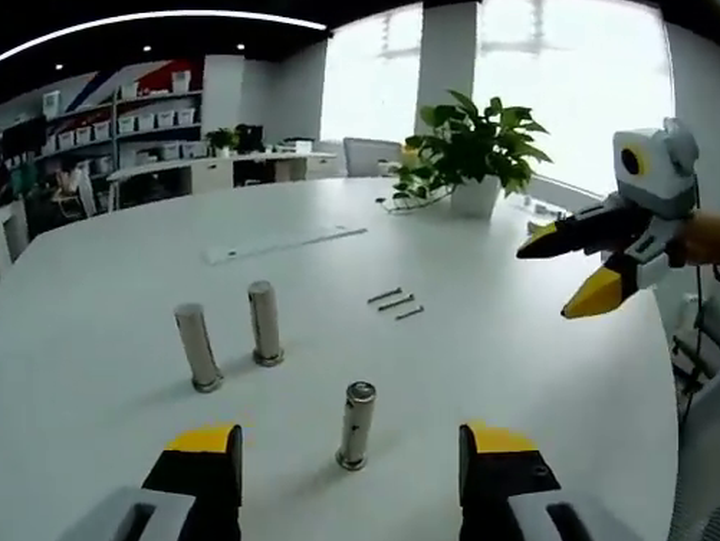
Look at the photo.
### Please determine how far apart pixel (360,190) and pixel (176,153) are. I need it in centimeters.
about 456.2 cm

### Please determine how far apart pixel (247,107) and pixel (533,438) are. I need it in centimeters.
about 585.4 cm

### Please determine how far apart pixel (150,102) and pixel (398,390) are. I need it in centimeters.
about 557.5 cm

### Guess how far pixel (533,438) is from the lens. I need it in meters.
about 0.170 m

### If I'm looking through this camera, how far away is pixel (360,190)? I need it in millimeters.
about 1004 mm

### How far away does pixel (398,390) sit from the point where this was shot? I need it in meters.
about 0.214 m

